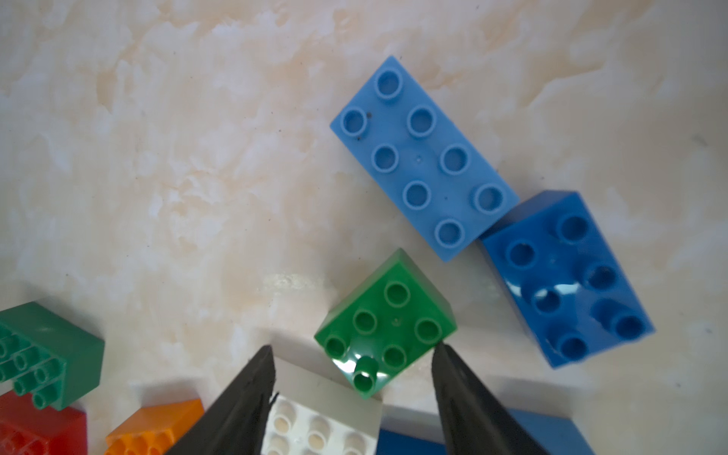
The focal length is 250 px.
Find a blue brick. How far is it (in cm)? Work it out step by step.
Pixel: (425, 165)
Endpoints: (360, 89), (483, 231)
Span in pixels = √((483 − 360)² + (231 − 89)²) = 188 px
Real span ≈ 6.2 cm
Distance from the camera = focal length × real span / span in pixels = 250 × 6.2 / 188 = 8.2 cm
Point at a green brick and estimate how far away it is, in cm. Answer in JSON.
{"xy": [57, 368], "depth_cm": 14.2}
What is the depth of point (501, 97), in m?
0.096
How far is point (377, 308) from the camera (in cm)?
9.4
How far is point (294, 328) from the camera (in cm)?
12.9
